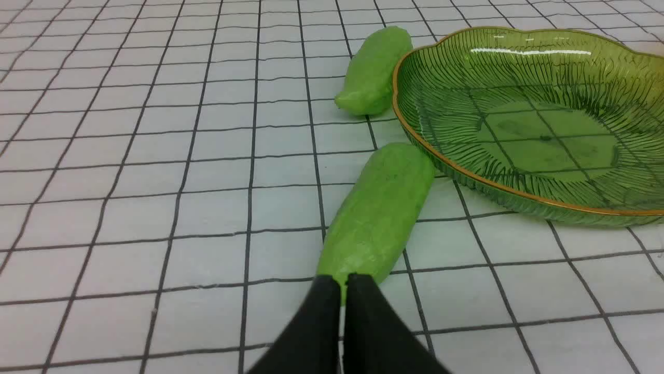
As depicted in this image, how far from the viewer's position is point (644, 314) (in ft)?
0.871

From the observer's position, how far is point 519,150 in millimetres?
360

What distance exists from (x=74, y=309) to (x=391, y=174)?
192 mm

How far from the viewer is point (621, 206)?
313 millimetres

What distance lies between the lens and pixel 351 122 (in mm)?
395

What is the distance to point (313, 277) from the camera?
0.275 m

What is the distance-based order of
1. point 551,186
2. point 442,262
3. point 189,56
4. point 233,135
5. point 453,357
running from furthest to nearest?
point 189,56 → point 233,135 → point 551,186 → point 442,262 → point 453,357

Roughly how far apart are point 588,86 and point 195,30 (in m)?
0.401

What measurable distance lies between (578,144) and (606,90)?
7.2 centimetres

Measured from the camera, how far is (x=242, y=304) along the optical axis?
262mm

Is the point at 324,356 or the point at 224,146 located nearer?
the point at 324,356

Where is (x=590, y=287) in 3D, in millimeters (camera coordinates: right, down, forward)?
(150, 55, 276)

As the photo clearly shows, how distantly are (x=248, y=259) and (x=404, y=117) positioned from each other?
143 millimetres

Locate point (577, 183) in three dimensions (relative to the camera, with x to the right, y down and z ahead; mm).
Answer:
(172, -7, 333)

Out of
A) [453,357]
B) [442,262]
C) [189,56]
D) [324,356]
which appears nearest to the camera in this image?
[324,356]

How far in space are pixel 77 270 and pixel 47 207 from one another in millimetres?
66

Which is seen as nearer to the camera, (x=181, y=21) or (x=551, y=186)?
(x=551, y=186)

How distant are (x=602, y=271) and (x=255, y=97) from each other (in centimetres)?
30.2

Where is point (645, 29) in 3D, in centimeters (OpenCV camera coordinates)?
(37.7, -19.8, 56.8)

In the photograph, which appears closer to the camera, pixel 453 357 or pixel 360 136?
pixel 453 357

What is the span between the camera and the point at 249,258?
0.936 ft

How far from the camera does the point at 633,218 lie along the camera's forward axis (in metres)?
0.270

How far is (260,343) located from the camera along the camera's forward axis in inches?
9.63
